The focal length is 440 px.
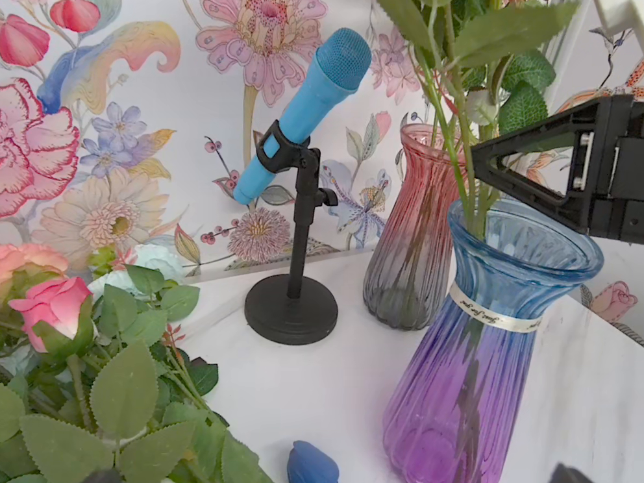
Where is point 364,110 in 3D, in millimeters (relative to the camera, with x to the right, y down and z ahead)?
(60, -169, 604)

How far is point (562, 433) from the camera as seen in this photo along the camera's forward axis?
17.04 inches

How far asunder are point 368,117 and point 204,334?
34.8cm

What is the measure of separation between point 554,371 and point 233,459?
394 millimetres

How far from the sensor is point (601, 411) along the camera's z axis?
18.33 inches

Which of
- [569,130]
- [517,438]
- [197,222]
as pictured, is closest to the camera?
[569,130]

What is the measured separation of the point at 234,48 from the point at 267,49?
3.9 centimetres

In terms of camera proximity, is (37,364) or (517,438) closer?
(37,364)

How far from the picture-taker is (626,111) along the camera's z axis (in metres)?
0.204

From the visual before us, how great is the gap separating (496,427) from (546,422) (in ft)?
0.572

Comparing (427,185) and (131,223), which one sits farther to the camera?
(131,223)

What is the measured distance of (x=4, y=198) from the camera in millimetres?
449

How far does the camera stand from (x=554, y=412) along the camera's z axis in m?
0.456

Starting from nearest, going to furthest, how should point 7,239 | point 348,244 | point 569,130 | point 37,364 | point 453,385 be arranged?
point 569,130 → point 453,385 → point 37,364 → point 7,239 → point 348,244

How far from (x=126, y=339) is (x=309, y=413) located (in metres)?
0.174

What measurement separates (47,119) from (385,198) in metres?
0.455

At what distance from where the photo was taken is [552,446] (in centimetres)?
41.8

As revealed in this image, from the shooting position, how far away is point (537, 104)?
27.7cm

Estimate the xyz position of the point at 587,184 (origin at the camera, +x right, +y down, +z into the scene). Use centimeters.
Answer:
(13.6, -2.7, 21.8)

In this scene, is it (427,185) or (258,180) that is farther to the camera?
(258,180)

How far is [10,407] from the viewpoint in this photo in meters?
0.270

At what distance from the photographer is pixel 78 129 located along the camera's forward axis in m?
0.452

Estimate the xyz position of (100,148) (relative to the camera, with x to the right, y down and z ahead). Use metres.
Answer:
(-0.231, -0.091, 0.469)
